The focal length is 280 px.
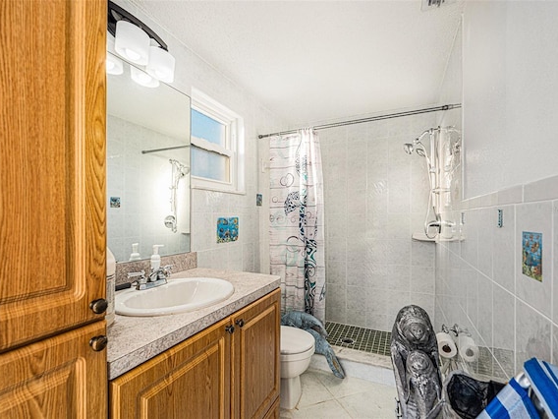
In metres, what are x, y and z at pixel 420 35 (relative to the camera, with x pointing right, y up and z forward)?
(0.86, 1.05, 1.74)

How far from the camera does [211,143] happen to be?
2127mm

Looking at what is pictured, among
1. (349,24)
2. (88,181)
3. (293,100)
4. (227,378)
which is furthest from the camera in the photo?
(293,100)

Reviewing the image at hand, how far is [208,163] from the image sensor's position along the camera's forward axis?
2.13 meters

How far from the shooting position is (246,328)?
1.22m

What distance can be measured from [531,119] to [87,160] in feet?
3.40

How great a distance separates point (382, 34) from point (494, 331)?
1.65 metres

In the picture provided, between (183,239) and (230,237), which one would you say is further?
(230,237)

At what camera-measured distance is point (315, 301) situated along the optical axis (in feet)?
8.01

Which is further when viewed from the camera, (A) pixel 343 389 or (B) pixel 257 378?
(A) pixel 343 389

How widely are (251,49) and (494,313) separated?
1881mm

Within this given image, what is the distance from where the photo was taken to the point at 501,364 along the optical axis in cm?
87

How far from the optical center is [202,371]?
38.0 inches

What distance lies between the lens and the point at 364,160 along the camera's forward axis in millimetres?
3012

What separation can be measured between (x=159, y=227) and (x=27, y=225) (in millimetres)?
1140

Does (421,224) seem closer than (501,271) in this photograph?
No

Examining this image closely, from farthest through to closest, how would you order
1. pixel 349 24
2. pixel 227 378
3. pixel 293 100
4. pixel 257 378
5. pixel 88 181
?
1. pixel 293 100
2. pixel 349 24
3. pixel 257 378
4. pixel 227 378
5. pixel 88 181

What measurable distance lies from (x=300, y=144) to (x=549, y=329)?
2.05 meters

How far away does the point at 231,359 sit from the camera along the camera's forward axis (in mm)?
1128

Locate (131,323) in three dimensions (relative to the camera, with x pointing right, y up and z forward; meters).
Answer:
(-0.48, -0.37, 0.90)

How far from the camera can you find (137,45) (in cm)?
135

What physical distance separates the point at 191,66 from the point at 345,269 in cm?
240

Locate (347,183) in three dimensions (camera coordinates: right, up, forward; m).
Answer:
(0.73, 0.28, 3.08)
